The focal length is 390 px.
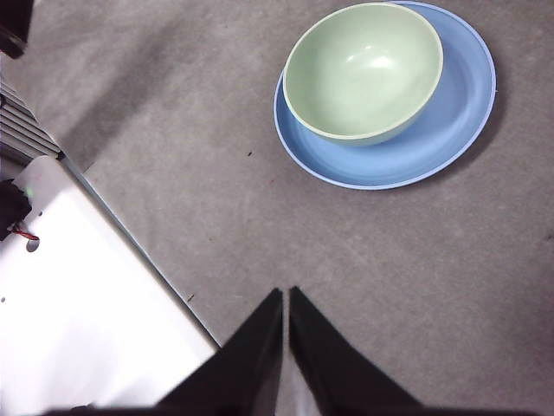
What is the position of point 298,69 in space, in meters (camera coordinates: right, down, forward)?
(0.014, -0.131, 0.373)

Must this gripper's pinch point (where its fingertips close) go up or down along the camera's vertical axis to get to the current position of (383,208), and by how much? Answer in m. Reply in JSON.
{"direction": "up", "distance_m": 0.028}

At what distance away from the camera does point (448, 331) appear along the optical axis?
12.03 inches

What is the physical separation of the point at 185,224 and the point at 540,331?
1.067 ft

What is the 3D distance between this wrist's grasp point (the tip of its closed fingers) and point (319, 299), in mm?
229

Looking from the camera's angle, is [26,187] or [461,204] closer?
[461,204]

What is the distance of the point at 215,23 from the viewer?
49.1 centimetres

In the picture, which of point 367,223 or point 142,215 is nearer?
point 367,223

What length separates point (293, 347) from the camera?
0.111 m

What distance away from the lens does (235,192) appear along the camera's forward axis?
40.5cm

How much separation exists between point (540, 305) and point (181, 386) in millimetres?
307

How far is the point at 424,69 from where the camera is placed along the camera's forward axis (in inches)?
13.59

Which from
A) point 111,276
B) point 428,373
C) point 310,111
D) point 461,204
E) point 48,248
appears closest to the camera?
point 428,373

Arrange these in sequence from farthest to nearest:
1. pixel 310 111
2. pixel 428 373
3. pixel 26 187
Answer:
1. pixel 26 187
2. pixel 310 111
3. pixel 428 373

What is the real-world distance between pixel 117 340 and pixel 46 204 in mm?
204

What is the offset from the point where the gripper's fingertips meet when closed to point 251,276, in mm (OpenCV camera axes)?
(-32, 37, 247)

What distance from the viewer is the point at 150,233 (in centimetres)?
42.1

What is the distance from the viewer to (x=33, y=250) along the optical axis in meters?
0.463

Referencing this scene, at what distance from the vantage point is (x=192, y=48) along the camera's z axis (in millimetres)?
490

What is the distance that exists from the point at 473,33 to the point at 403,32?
0.062 metres

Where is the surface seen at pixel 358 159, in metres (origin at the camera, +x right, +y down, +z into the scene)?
(0.072, -0.045, 0.373)

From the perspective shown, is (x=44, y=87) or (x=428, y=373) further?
(x=44, y=87)

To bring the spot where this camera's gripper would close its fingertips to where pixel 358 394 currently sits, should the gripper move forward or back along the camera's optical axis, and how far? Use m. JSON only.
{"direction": "back", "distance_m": 0.054}

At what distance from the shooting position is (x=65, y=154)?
502mm

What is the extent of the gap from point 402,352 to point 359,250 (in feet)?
0.292

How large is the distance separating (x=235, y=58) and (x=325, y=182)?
0.199 m

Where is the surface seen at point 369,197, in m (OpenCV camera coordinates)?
(0.079, -0.009, 0.361)
